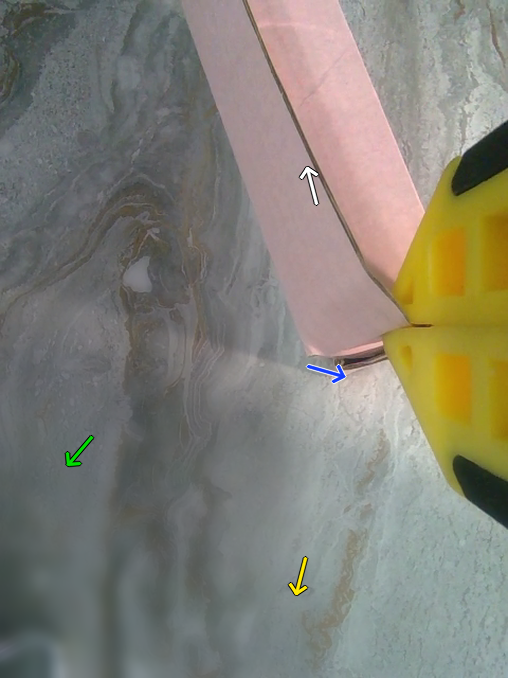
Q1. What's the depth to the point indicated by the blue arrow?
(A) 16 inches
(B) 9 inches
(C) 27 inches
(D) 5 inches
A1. (B) 9 inches

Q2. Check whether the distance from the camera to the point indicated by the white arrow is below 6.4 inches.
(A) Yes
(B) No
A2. (A) Yes

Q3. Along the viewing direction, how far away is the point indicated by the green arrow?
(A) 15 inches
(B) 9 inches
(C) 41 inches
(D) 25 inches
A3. (B) 9 inches

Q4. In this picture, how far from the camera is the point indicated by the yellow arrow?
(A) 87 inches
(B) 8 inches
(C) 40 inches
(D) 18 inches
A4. (B) 8 inches

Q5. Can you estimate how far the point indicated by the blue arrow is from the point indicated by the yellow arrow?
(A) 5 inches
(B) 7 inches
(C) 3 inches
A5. (A) 5 inches

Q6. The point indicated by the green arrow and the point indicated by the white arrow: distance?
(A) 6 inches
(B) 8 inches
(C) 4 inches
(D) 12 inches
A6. (B) 8 inches

